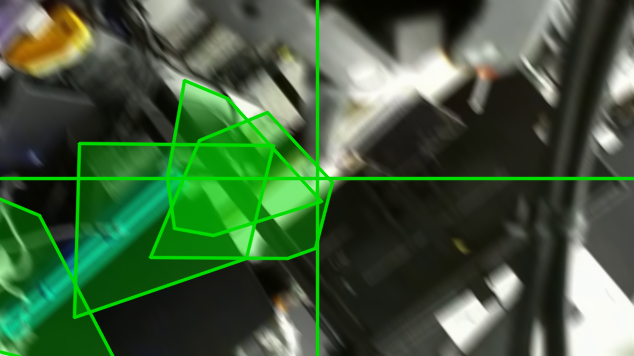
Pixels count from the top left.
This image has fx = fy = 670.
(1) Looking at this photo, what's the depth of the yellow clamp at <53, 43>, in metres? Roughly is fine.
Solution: About 0.57 m.
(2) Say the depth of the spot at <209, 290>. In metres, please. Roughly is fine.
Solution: About 0.90 m.
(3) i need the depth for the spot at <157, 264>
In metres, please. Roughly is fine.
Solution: About 0.93 m.
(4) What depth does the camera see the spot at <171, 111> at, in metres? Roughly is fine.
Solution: About 0.93 m.
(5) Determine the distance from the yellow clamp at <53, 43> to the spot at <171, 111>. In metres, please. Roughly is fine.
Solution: About 0.36 m.
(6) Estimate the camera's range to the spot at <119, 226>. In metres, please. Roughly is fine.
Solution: About 0.91 m.
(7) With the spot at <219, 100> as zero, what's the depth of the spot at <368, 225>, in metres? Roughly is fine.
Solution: About 1.53 m.
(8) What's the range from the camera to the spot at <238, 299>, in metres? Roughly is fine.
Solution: About 0.89 m.
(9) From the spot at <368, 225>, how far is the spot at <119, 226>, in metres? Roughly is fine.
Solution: About 1.86 m.
